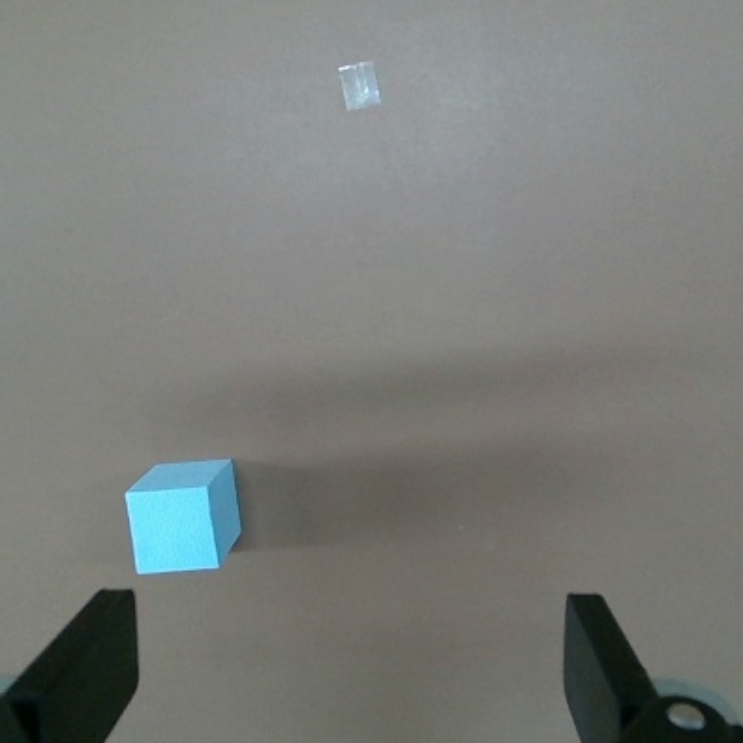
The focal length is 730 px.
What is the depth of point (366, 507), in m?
0.557
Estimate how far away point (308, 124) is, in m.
0.508
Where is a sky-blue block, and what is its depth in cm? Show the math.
Location: (181, 518)
Opposite edges: (128, 522), (238, 513)
Apparent size = √((238 − 128)² + (522 − 513)²) = 110 px
Actual size ≈ 8.0 cm
Depth = focal length × actual size ÷ apparent size = 730 × 8.0 ÷ 110 = 53.1 cm
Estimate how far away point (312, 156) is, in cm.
51.2
